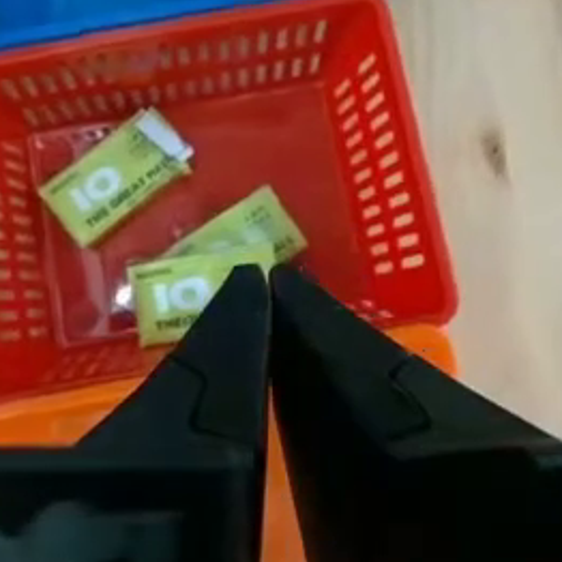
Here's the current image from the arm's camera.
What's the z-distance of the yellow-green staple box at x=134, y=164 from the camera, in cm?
26.5cm.

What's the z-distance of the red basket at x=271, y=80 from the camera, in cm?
27.7cm.

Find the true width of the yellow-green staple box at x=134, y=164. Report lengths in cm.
It's about 2.8cm across.

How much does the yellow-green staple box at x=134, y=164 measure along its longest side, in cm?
About 5.4cm, I think.

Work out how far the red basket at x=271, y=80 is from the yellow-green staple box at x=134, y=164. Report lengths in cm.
About 6.4cm apart.

